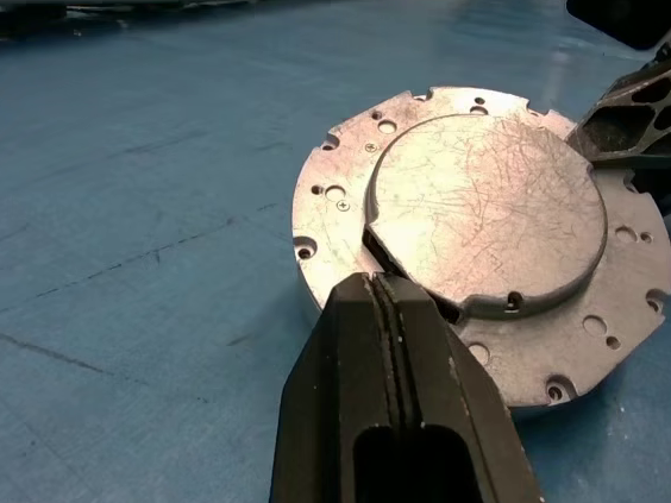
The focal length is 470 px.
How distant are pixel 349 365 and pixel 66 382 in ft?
0.309

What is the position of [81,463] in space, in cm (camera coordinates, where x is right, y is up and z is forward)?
(-5.8, -4.9, 10.6)

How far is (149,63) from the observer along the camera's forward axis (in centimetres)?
37.8

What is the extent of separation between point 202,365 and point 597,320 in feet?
0.331

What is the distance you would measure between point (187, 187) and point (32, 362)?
0.342ft

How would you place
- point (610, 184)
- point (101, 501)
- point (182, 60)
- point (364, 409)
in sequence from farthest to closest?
point (182, 60) → point (610, 184) → point (101, 501) → point (364, 409)

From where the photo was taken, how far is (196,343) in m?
0.136

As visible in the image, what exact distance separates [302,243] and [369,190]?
0.87 inches

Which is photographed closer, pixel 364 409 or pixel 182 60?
pixel 364 409

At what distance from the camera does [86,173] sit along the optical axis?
22.0 centimetres

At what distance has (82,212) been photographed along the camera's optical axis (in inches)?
7.53

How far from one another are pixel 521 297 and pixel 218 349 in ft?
0.271

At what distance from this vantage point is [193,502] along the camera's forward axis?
0.328 feet

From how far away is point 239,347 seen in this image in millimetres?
135

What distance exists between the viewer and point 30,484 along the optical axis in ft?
0.332

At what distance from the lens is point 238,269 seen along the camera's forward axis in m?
0.164

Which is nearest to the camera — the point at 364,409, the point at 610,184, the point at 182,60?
the point at 364,409

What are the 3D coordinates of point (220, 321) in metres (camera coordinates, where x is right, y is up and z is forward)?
(-0.035, -0.022, 0.143)

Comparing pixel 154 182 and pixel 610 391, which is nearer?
pixel 610 391

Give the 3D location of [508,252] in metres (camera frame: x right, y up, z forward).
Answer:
(0.040, 0.000, 0.109)

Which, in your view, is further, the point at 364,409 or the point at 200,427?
the point at 200,427

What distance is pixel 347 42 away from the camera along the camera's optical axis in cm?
46.8

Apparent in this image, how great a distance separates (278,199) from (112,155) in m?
0.098
